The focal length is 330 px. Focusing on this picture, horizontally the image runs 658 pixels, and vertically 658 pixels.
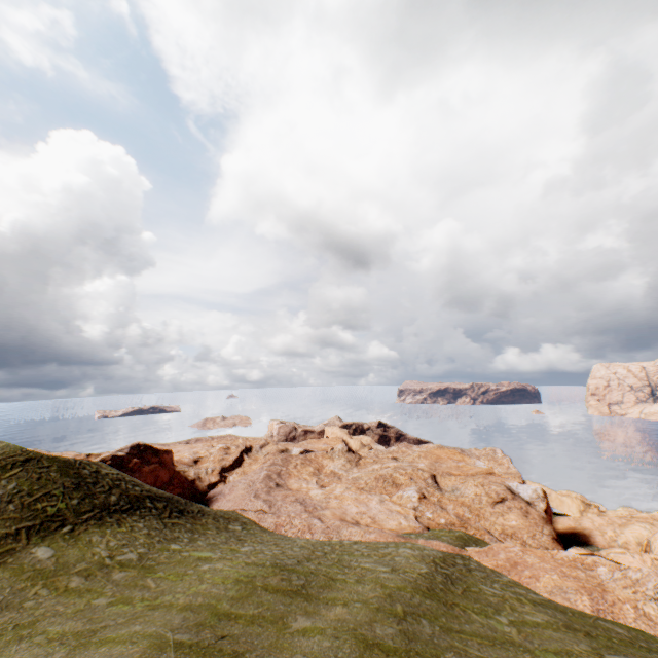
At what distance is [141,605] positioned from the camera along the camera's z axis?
1416 cm

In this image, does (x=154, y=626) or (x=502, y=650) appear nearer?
(x=154, y=626)

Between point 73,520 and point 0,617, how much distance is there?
785cm

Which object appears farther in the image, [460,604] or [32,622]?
[460,604]

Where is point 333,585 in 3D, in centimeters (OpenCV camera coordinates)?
(24, 1318, 1691)

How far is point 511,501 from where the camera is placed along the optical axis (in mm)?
37594

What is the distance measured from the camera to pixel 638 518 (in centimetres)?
4053

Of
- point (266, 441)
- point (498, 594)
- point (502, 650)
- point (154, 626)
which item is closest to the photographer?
point (154, 626)

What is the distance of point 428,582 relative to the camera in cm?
1853

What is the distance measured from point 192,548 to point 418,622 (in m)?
15.3

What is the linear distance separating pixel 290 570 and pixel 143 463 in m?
31.5

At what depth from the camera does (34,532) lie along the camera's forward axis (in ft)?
62.0

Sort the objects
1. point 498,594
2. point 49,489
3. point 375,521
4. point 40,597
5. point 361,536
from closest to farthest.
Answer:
1. point 40,597
2. point 498,594
3. point 49,489
4. point 361,536
5. point 375,521

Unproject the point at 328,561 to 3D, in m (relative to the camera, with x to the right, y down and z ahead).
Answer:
(-0.03, 15.38, 21.73)

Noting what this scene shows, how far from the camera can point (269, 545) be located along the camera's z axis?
25188 mm

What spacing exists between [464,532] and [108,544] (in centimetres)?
3063

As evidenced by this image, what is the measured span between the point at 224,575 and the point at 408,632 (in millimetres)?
9743

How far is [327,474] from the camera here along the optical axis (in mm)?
52000

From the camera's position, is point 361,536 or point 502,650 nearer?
point 502,650

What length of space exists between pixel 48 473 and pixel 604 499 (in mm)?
89034

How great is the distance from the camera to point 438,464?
175ft

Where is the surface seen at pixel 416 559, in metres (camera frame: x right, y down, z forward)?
(6.00, 15.74, 22.44)

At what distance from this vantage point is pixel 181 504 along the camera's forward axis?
29.3 m
